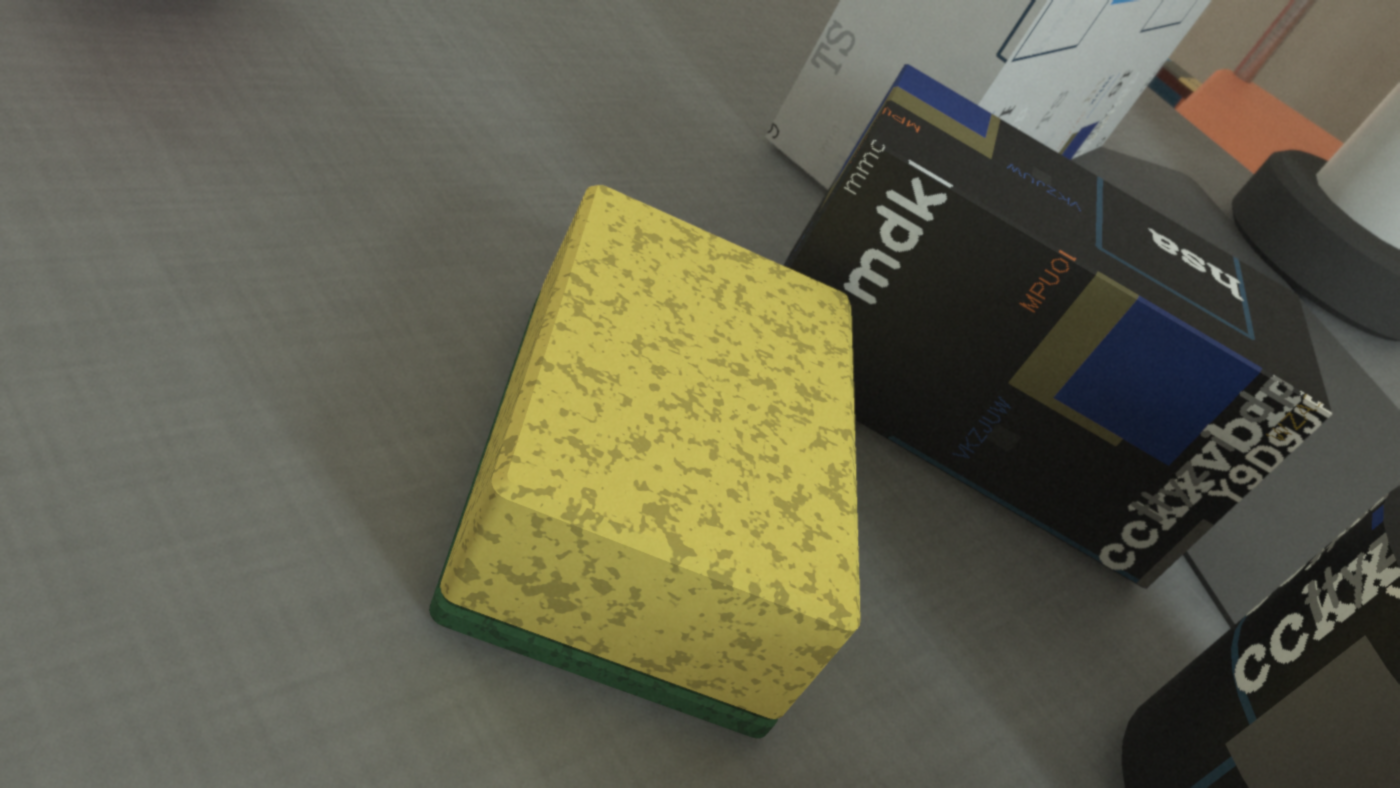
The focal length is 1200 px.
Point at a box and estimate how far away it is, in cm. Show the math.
Position in the image: (1055, 333)
Endpoints: (819, 205), (1269, 471)
Size in the image = sqrt((1269 - 819)^2 + (471 - 205)^2) = 523 px
Actual size: about 12.8 cm
Depth = focal length * actual size / size in the image = 1200 * 12.8 / 523 = 29.4 cm
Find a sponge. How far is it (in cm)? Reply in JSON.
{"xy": [668, 474], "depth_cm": 21.5}
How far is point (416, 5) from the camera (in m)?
0.39
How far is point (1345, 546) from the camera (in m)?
0.23
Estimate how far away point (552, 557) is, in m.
0.20
